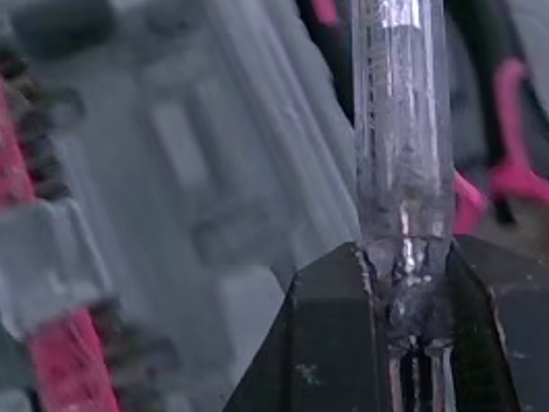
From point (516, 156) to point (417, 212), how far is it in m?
0.124

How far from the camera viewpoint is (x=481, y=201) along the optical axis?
20.7 centimetres

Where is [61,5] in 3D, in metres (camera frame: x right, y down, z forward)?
(-0.058, -0.056, 0.228)

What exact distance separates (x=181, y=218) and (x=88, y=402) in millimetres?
52

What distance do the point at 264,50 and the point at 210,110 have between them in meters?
0.022

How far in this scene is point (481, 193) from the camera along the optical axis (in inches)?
8.20

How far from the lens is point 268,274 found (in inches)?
8.15

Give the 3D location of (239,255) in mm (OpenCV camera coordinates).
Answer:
(-9, 13, 211)

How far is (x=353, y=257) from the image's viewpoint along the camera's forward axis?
0.304 feet

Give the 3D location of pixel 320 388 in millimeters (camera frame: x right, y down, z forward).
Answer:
(4, 15, 67)

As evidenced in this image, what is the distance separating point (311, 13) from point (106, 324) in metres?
0.101

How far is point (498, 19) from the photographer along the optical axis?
223 mm

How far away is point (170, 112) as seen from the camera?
8.90 inches

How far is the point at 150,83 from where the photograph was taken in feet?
0.753

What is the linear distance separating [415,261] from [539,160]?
0.131 meters

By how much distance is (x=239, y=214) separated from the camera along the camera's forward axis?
215 millimetres

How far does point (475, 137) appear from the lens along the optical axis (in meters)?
0.217
